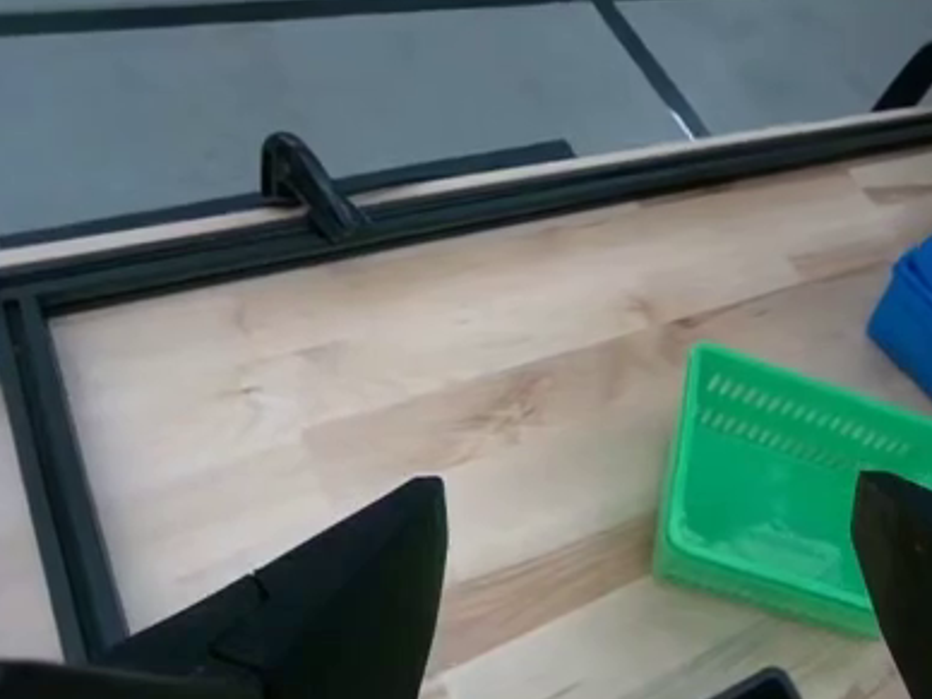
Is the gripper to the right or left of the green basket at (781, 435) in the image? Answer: left
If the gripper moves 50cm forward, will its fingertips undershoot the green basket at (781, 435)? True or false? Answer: false
